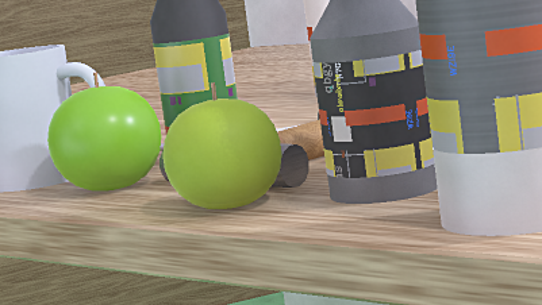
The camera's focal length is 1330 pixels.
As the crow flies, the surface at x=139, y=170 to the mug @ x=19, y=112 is 0.12 m.
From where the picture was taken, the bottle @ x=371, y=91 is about 0.73 m away.
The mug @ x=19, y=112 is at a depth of 0.94 m.
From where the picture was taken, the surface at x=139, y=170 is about 0.88 m away.
